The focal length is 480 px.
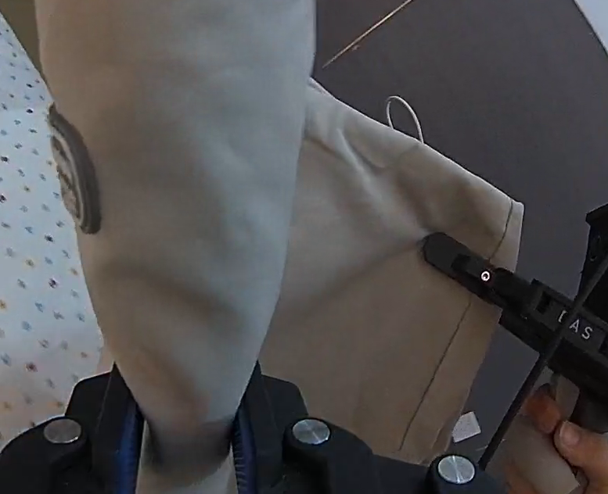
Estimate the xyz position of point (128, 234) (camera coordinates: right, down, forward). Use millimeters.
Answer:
(-26, -2, 69)

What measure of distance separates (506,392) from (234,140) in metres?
1.378

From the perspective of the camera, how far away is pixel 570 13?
0.938 metres

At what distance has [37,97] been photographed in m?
0.438

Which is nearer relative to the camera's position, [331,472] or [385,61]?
[331,472]

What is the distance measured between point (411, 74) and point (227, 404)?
3.724 feet

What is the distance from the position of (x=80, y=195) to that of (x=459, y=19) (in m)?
1.164

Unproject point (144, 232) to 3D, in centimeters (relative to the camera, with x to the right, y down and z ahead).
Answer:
(-2.4, -0.2, 6.9)

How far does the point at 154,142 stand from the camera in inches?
2.50

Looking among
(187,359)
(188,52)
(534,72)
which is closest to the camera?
(188,52)

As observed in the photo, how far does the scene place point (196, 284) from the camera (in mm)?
75

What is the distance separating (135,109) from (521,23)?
3.889 feet

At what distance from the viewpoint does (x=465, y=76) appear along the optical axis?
1064 mm

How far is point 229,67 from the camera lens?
2.50 inches

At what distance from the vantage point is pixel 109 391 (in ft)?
0.277

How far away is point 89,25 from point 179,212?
0.030 metres

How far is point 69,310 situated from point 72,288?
22 millimetres

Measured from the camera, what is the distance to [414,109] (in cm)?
112.4

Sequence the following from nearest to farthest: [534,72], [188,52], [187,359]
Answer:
[188,52] < [187,359] < [534,72]

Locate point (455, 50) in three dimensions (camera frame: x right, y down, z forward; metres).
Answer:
(0.383, -0.448, 1.050)

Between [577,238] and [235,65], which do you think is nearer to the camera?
[235,65]

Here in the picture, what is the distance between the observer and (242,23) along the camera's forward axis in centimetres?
6.2

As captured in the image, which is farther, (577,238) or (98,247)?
(577,238)
